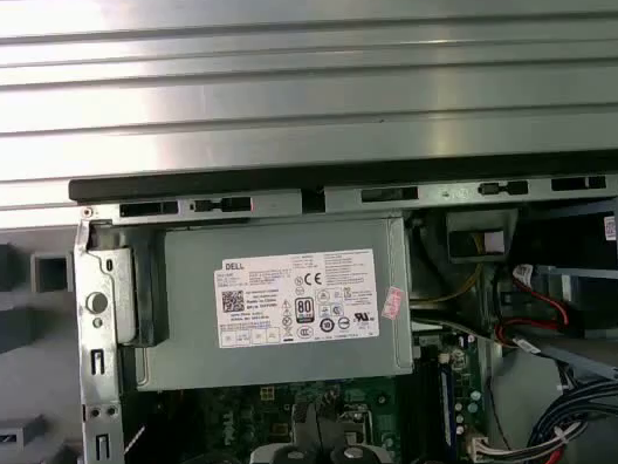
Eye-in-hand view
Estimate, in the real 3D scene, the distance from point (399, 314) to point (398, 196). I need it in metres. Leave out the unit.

0.057

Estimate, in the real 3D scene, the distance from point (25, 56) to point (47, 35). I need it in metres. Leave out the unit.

0.025

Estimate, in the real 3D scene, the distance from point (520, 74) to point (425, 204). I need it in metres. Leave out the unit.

0.252

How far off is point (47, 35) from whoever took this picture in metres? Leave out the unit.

0.374

